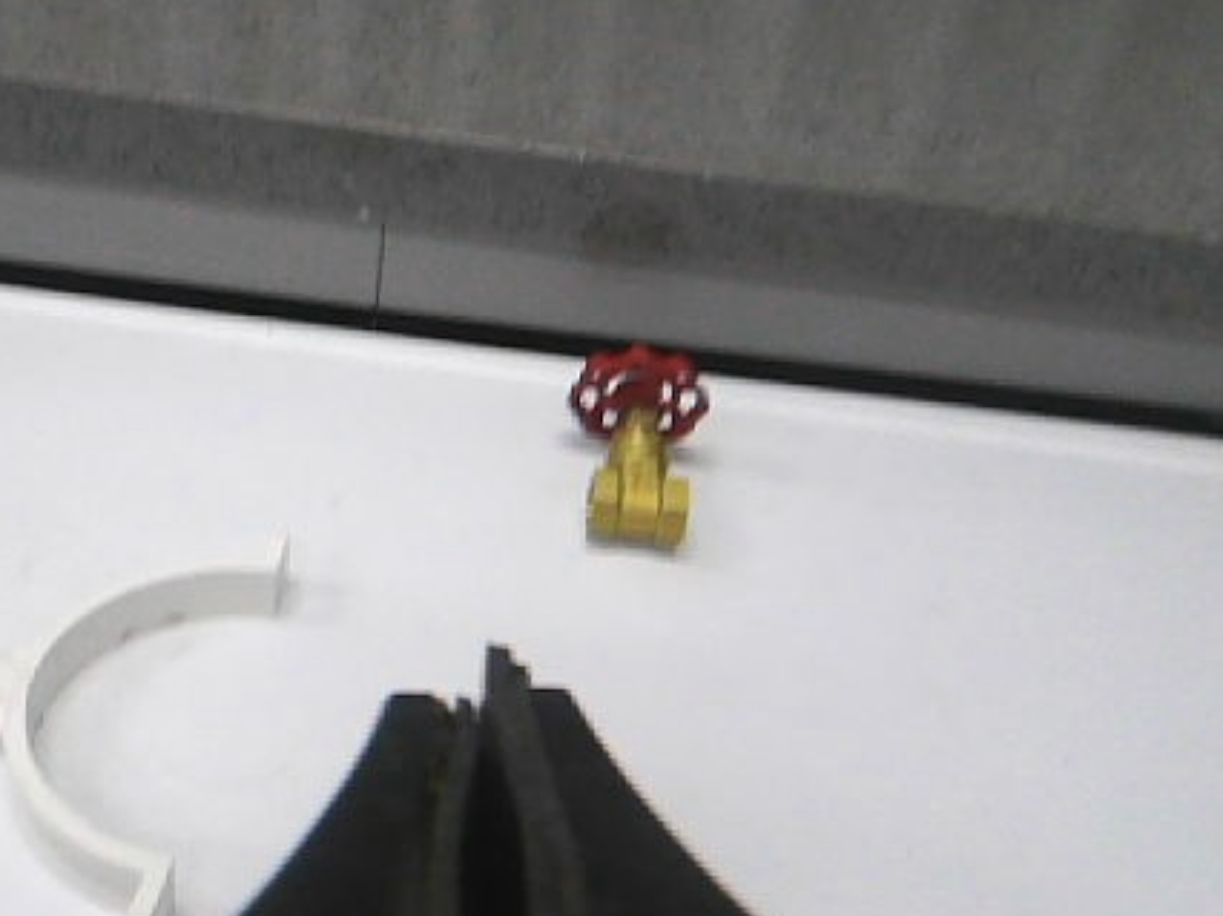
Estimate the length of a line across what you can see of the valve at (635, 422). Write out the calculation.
Real size ≈ 7.3 cm
Edge pixels: (620, 538), (646, 345)
Size in the image = √((646 − 620)² + (538 − 345)²) = 195 px
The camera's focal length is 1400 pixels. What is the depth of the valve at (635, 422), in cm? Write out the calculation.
Distance = focal length × real size ÷ size in the image = 1400 × 7.3 ÷ 195 = 52.4 cm
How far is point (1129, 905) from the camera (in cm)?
39.5
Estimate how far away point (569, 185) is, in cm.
55.1
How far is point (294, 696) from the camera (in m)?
0.428
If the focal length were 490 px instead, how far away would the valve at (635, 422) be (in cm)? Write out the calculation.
Distance = focal length × real size ÷ size in the image = 490 × 7.3 ÷ 195 = 18.3 cm
